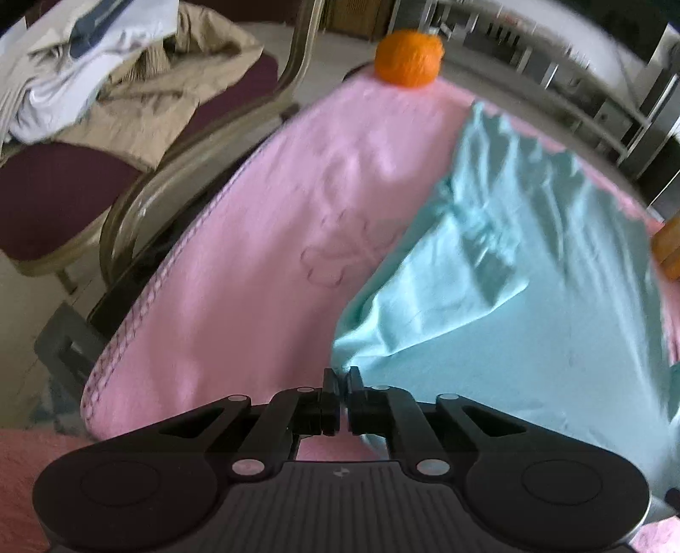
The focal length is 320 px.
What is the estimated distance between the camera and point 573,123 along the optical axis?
1530 millimetres

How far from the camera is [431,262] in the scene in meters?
0.220

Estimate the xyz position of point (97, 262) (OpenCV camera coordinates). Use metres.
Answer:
(-0.205, -0.033, 0.204)

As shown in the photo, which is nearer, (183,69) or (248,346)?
(248,346)

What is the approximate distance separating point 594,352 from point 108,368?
368mm

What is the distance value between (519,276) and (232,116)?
11.82 inches

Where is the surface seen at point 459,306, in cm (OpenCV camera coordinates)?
(8.0, 0.3, 20.9)

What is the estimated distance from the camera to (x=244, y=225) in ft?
0.698

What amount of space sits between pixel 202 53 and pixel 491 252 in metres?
0.358

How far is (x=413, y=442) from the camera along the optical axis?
6.9 cm

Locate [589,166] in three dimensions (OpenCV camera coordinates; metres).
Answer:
(0.444, -0.242, 0.404)

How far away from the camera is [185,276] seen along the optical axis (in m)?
0.185

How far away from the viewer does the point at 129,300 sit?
18.0 cm

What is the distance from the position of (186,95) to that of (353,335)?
23.7cm

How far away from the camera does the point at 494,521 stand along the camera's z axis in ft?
0.136

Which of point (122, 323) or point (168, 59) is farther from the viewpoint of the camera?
point (168, 59)

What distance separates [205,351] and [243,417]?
3.68 inches

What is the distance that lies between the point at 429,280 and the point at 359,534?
0.186 meters

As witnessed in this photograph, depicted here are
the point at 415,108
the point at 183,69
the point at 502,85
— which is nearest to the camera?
the point at 183,69

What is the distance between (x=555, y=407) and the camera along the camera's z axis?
18.1cm

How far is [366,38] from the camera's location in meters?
1.558

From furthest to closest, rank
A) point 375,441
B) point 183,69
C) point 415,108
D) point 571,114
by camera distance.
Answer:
point 571,114
point 415,108
point 183,69
point 375,441

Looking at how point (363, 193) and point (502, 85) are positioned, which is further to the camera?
point (502, 85)
